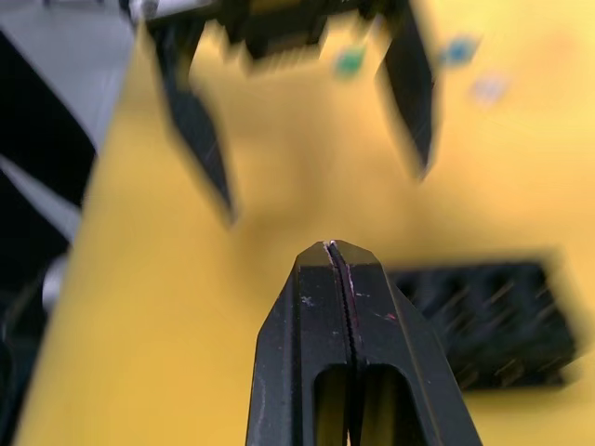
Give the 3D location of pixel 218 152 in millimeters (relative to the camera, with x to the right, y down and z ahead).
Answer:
(-29, -27, 137)

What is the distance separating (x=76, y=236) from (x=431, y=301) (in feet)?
0.629

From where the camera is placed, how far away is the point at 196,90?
138 millimetres

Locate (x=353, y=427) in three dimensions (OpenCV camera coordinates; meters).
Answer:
(0.010, 0.035, 0.062)

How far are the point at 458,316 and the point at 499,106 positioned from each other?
0.502 feet

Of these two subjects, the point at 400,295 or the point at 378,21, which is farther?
the point at 378,21

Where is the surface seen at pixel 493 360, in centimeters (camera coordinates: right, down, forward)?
(6.9, 4.7, 12.4)

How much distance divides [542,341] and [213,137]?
0.443 ft

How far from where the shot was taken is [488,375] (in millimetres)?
129

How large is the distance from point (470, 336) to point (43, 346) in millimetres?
188

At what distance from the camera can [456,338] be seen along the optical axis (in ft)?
0.400

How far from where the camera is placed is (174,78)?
135 millimetres

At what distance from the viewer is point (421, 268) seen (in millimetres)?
138

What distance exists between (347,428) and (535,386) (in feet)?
0.350

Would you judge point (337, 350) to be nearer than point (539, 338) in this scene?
Yes

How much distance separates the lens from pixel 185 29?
134 mm

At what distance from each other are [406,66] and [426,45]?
10 millimetres

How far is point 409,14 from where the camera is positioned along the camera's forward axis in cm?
14.0

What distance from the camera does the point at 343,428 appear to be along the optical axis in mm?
61

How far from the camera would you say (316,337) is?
0.198ft

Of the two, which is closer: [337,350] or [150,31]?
[337,350]
